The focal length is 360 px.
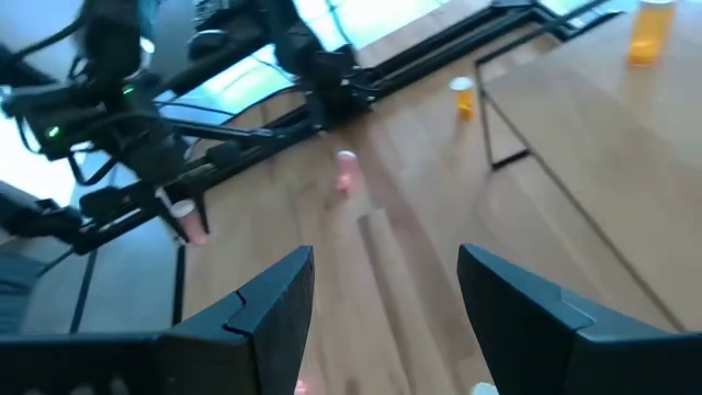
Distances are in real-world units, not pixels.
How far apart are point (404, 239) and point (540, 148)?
221 mm

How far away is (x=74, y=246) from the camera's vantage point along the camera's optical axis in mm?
718

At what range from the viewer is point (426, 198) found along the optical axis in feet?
1.650

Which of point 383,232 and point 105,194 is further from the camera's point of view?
point 383,232

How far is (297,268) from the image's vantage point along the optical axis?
0.086 meters

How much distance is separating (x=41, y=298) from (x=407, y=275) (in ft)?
8.624

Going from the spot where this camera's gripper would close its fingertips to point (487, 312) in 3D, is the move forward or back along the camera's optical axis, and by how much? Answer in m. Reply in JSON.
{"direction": "back", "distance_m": 0.023}

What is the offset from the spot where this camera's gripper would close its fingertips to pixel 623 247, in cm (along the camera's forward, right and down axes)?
(13.5, 17.3, 1.6)

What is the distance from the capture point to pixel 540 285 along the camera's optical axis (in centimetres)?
7.6

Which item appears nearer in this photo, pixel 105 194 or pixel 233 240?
pixel 105 194

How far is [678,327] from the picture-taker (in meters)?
0.215

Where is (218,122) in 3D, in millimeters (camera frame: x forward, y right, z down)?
(792, -313, -170)

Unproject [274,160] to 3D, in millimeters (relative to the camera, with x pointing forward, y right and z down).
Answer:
(672, -159, -71)

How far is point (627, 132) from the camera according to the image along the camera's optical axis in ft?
0.938

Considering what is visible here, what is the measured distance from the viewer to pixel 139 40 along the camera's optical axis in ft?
1.227

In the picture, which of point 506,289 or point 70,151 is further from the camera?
point 70,151

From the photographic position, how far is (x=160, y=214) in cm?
41.3

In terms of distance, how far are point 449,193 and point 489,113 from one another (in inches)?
5.91

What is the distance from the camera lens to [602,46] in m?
0.340

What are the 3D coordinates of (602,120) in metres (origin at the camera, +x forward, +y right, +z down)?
(0.300, 0.208, -0.066)

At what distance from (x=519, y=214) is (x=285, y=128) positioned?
0.435 metres

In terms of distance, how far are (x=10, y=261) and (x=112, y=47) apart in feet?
8.576

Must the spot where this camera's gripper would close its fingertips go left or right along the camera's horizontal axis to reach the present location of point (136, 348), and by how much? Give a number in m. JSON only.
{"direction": "left", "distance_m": 0.032}

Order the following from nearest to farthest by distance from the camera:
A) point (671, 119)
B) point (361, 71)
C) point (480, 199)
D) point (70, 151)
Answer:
point (671, 119)
point (70, 151)
point (480, 199)
point (361, 71)

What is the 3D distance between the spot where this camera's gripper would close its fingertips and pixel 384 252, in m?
0.377

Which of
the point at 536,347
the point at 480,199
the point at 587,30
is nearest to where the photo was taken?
the point at 536,347

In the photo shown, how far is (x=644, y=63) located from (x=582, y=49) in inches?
2.14
